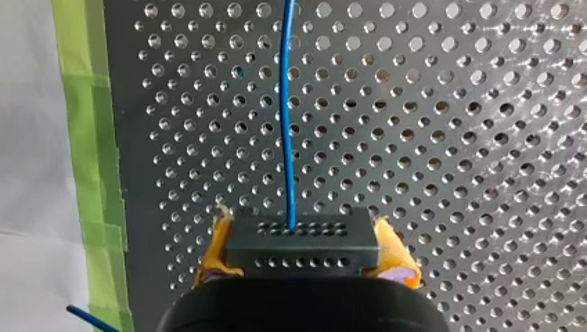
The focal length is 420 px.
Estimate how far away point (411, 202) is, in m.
0.309
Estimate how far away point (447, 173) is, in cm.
29.6
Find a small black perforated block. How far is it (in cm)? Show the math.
Pixel: (328, 248)
Opposite edges: (227, 243), (375, 241)
Size in pixels = sqrt((375 - 227)**2 + (243 - 241)**2) = 148 px
Physical size ~ 4.3 cm
Depth = focal length * physical size / size in pixels = 420 * 4.3 / 148 = 12.2 cm
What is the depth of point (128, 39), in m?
0.298
